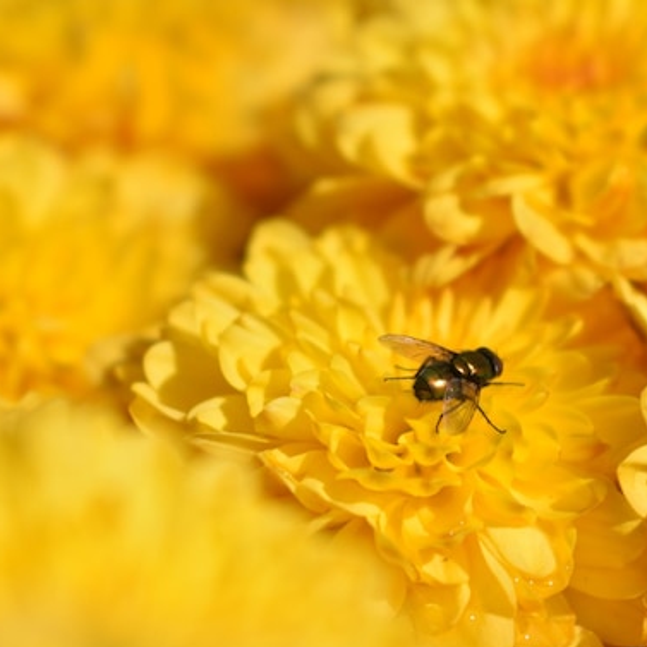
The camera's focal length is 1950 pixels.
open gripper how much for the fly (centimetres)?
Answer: 0.7 centimeters
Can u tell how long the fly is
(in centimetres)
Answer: 1.1 centimeters
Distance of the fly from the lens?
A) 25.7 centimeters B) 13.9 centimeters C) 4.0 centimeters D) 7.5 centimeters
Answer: B
